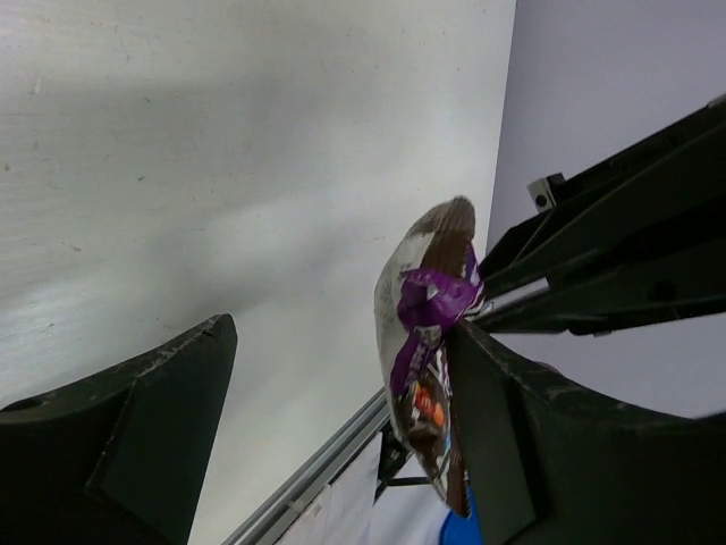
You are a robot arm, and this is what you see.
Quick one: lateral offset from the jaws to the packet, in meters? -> Should be 0.028 meters right.
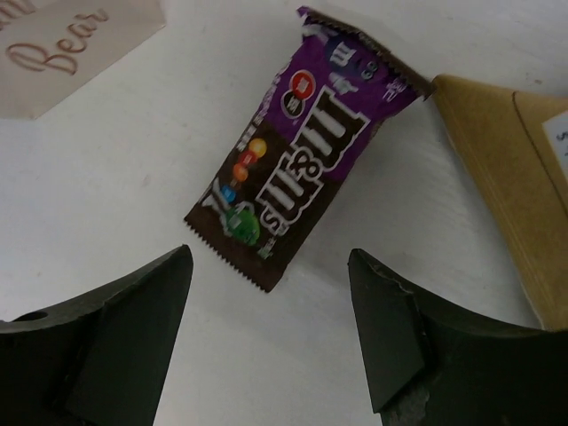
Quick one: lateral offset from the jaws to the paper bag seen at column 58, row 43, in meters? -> Should be 0.098 meters left.
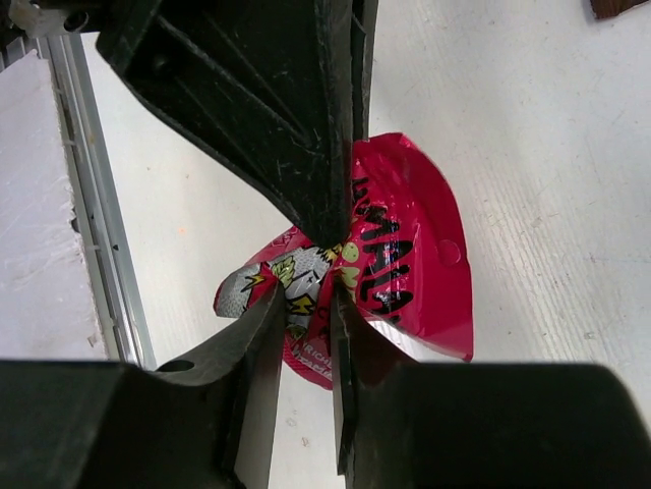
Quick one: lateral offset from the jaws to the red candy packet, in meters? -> Should be 0.030 meters right.
